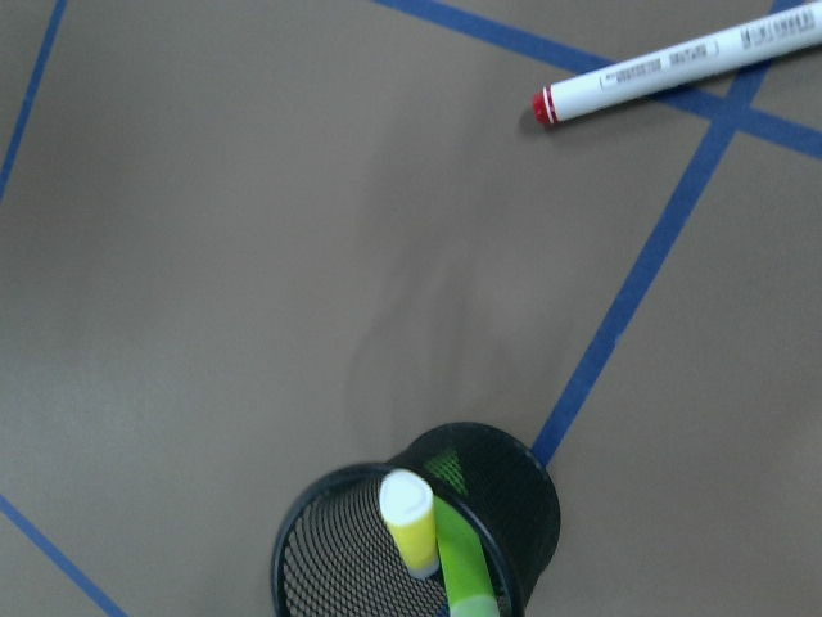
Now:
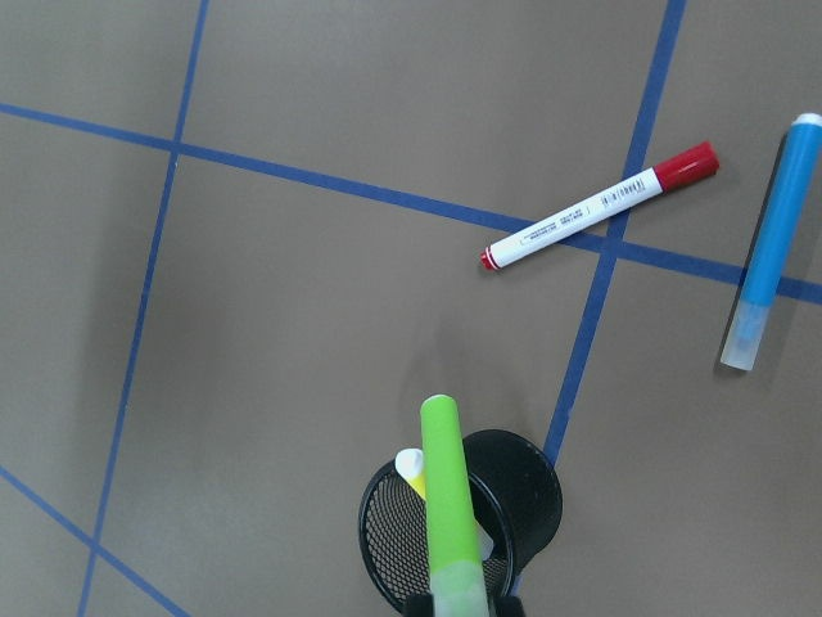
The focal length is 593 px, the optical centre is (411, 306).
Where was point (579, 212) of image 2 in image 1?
[702, 50]
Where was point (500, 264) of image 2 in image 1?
[560, 115]
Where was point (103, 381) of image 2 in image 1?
out of view
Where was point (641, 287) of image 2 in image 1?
[763, 178]
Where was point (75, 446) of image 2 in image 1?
out of view
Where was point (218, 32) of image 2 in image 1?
out of view
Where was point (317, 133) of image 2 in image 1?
out of view
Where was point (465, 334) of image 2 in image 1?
[484, 213]
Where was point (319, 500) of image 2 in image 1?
[234, 409]
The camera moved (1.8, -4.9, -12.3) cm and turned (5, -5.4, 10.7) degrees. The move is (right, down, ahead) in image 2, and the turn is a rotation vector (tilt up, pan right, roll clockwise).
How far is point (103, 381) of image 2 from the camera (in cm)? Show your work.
Same point in image 1: out of view, so can't triangulate
Depth ≈ 59.8 cm
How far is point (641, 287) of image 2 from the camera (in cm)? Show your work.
Same point in image 1: (763, 178)
Lens distortion: small
With the camera's turn undone = (763, 178) rotated by (-5, 5.4, -10.7) degrees = (808, 154)
Disparity in x = 808 − 641 = 167 px
Pixels from centre = 808 − 411 = 397 px
Depth = (focal length × move right − pixels from centre × move ahead) / disparity = (593 × 1.8 − 397 × (-12.3)) / 167 = (1067.4 − (-4883.1)) / 167 = 5950.5 / 167 = 35.6 cm
